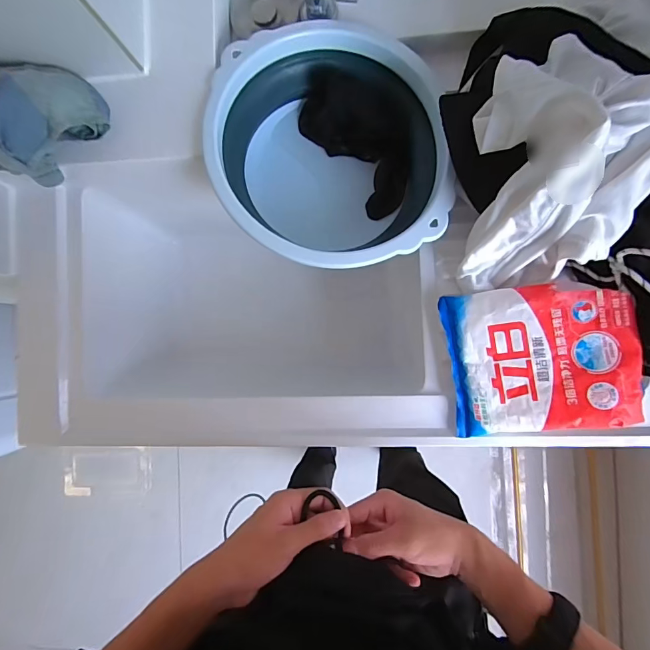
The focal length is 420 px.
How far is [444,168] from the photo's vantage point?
489 millimetres

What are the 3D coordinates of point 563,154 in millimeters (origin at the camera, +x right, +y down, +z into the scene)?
(208, -148, 365)

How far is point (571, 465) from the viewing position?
1.310 meters

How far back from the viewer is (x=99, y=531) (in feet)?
6.716

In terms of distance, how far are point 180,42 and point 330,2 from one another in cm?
21.9

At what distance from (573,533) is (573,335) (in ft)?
3.917

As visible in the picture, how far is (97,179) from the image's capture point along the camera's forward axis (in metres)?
0.566

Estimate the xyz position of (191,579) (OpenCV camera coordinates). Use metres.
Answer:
(-0.109, 0.207, 0.340)

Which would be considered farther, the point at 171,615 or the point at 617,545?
the point at 617,545

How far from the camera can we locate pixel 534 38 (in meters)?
0.473

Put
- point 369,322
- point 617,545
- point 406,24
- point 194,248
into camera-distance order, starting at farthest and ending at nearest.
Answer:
point 617,545 > point 369,322 > point 194,248 > point 406,24

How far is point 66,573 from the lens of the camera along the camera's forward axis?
1.936 meters

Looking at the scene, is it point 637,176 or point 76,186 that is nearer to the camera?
point 637,176

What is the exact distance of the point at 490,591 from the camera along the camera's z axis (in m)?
0.391

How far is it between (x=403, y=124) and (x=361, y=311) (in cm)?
39.1

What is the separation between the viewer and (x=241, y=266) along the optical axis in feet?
2.567

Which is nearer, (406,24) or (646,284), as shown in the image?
(646,284)

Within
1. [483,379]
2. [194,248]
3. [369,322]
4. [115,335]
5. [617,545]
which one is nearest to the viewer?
[483,379]

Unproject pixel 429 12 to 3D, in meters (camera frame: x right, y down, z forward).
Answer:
(0.132, -0.397, 0.531)

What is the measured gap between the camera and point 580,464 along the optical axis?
4.228 feet

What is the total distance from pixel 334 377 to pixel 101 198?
1.694 feet

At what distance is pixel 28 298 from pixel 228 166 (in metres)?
0.314

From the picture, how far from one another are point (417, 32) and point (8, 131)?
491mm
